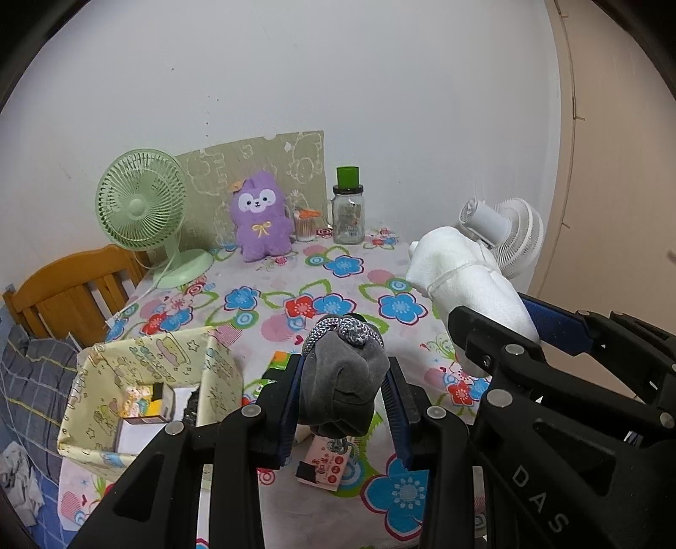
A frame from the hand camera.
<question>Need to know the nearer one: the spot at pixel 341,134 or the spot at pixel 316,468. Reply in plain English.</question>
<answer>The closer one is the spot at pixel 316,468.</answer>
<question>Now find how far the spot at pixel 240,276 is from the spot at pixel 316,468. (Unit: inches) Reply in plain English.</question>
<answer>Roughly 16.9 in in a straight line.</answer>
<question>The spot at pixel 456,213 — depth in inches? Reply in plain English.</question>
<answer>Roughly 32.5 in from the viewpoint.</answer>
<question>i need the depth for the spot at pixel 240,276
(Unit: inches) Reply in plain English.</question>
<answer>I'd say 21.0 in.</answer>
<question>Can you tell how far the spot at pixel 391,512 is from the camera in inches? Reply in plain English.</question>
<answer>I'd say 6.9 in.</answer>
